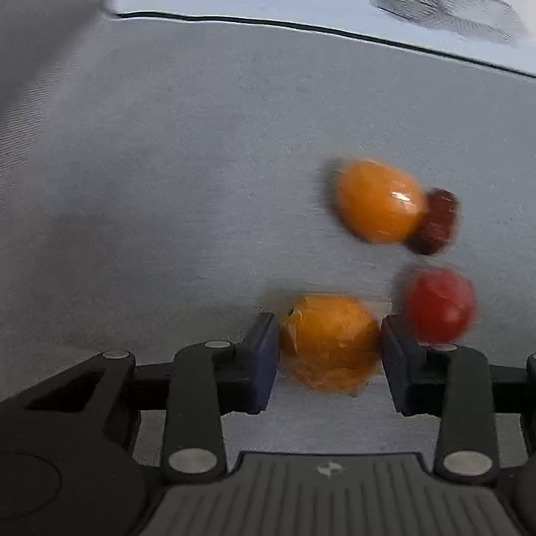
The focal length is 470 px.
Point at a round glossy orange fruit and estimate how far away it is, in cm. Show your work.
Pixel: (379, 202)
Opposite edges: (337, 184), (420, 221)
Size in pixels = √((420 − 337)² + (221 − 184)²) = 91 px
True size ≈ 4.1 cm
Depth = focal length × true size / size in pixels = 470 × 4.1 / 91 = 21.2 cm
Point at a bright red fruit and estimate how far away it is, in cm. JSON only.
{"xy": [439, 296], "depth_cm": 18.9}
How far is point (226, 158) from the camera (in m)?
0.227
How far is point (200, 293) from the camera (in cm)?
19.5
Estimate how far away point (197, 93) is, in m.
0.242
